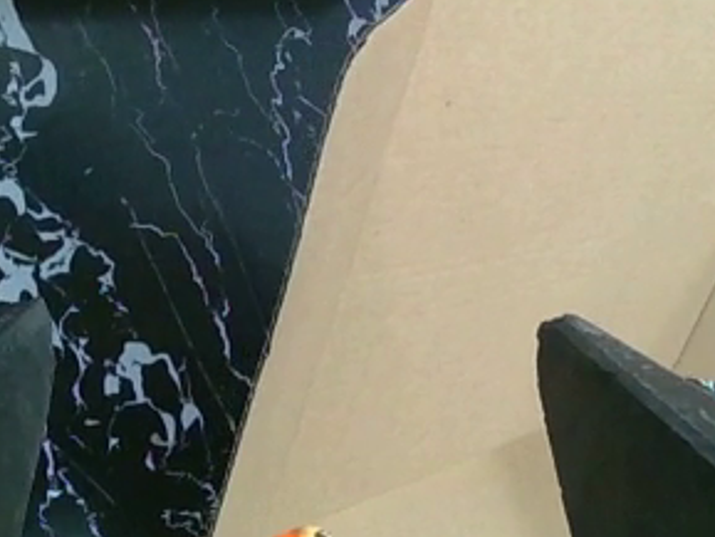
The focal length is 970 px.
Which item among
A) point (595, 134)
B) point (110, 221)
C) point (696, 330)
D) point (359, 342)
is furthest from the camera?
point (696, 330)

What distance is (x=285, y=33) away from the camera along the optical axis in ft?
1.459

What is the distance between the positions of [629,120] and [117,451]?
20.5 centimetres

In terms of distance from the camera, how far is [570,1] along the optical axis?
10.09 inches

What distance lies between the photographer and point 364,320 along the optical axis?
0.274m

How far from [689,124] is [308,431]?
6.70 inches

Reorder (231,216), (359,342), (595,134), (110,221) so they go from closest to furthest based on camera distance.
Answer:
(359,342) → (595,134) → (110,221) → (231,216)

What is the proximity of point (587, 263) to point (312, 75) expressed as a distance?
0.171 meters

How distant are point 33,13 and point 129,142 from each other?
6.0 centimetres

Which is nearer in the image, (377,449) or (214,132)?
(377,449)

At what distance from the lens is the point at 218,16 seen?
41.8 centimetres

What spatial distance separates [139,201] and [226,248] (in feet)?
0.139

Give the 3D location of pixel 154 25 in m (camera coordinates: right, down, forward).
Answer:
(-0.084, -0.100, 0.391)

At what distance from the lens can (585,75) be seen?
280 millimetres

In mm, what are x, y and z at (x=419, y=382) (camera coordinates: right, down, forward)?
(19, 36, 314)

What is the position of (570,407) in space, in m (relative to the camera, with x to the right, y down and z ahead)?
(0.029, 0.019, 0.133)

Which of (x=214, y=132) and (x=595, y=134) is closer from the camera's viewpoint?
(x=595, y=134)

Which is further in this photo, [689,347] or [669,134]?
[689,347]

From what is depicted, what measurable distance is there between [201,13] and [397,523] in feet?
0.766

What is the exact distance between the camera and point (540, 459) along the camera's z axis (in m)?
0.493

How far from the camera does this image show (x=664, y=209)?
360 mm

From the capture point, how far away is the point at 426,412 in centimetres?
32.9

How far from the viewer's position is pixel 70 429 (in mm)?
326
